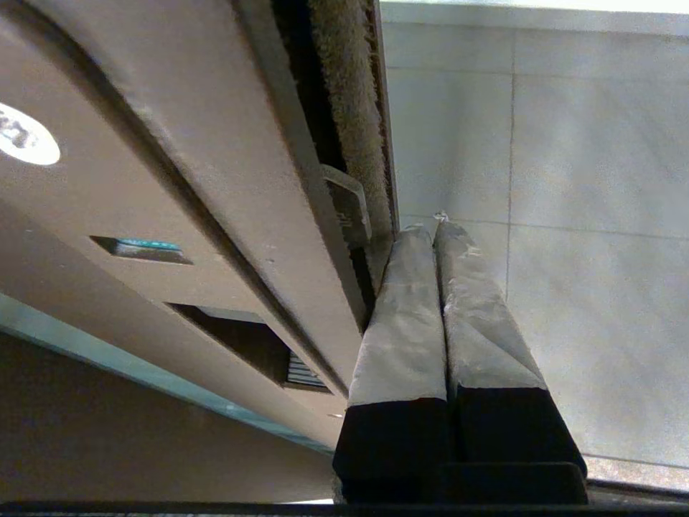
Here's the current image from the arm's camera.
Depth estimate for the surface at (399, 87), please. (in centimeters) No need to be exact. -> around 147 centimeters
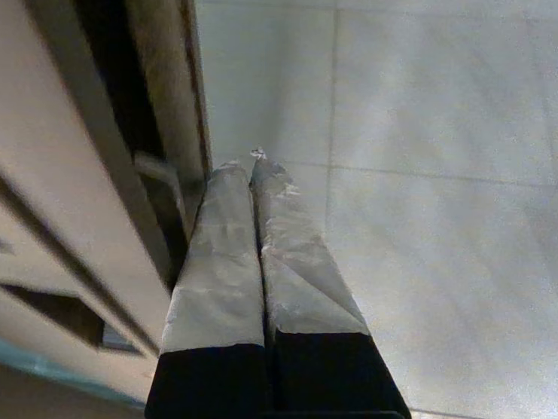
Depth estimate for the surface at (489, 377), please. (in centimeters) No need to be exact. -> around 115 centimeters
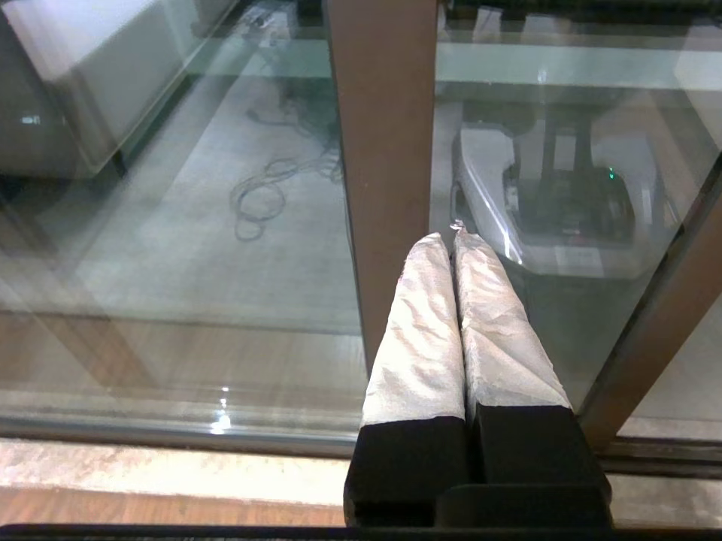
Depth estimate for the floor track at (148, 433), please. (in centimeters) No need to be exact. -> around 119 centimeters
